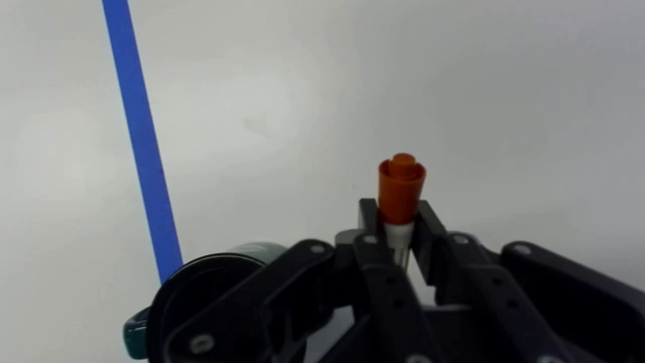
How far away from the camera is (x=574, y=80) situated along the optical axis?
1.025 ft

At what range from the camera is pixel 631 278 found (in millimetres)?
304

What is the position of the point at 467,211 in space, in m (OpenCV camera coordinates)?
(0.122, 0.024, 0.315)

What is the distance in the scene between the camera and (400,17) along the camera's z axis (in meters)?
0.323

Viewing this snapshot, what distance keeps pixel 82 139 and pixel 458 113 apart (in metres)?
0.338

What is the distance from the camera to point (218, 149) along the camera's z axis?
0.331 metres

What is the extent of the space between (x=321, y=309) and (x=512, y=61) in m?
0.292

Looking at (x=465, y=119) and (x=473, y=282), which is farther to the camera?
(x=465, y=119)

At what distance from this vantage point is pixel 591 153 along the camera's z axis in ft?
1.017

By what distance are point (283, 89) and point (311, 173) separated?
7.9 cm

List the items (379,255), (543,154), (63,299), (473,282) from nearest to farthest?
(473,282)
(379,255)
(543,154)
(63,299)

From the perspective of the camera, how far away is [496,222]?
12.31 inches

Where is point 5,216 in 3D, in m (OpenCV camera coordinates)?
(-0.294, 0.030, 0.341)

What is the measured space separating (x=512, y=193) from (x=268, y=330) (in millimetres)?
281

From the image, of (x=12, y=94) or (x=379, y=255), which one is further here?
(x=12, y=94)

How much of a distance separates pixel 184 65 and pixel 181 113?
0.044 meters

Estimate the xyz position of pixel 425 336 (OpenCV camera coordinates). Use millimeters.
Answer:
(20, 31, 75)

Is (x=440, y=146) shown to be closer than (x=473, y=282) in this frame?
No

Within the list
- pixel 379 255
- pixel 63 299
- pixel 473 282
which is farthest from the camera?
pixel 63 299

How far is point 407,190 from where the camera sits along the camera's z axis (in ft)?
0.505

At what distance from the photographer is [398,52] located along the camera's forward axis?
0.323 meters

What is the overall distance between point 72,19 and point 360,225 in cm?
35.5

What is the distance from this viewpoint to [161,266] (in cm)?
33.1
